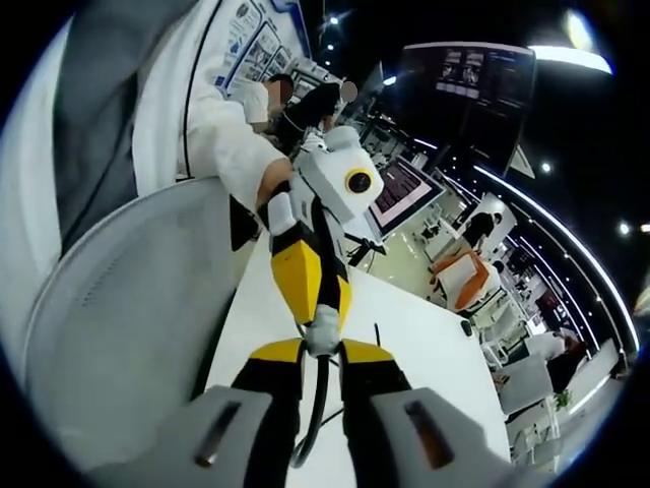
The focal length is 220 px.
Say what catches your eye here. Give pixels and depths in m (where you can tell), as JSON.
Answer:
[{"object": "gland", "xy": [323, 330], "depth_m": 0.114}, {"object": "black cable", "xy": [317, 398]}]

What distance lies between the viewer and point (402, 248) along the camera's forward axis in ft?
11.44

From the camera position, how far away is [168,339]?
0.699 feet

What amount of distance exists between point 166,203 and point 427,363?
739 millimetres

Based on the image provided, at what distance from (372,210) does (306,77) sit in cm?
444.5

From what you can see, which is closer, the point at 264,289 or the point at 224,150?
the point at 224,150

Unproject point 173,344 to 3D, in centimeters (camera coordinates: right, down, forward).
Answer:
(-21.4, 14.1, 22.3)

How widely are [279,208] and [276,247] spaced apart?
0.03 m

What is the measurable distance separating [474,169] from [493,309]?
11.516 ft

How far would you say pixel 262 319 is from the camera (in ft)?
1.31

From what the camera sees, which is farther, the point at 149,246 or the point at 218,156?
the point at 218,156

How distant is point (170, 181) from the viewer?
203 millimetres

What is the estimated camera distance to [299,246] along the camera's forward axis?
0.13 metres

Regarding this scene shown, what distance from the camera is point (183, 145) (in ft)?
0.65

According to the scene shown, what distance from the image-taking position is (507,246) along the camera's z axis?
169.96 inches

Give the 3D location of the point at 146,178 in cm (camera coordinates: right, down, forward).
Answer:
(-19.1, -7.1, 16.3)

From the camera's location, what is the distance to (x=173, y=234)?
212mm

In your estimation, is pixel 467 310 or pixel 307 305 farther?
pixel 467 310
